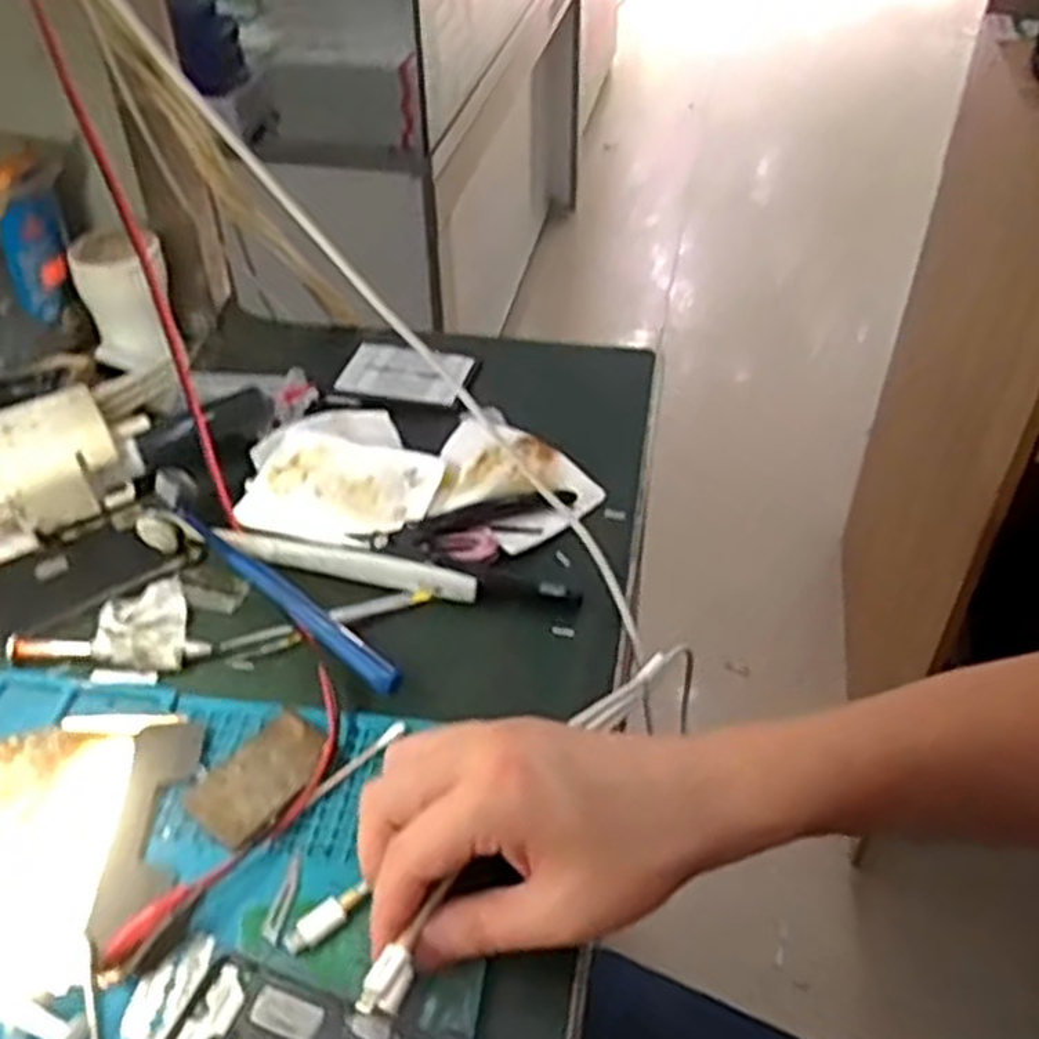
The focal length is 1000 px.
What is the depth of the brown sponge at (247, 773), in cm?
42.0
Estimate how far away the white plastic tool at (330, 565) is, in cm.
50.5
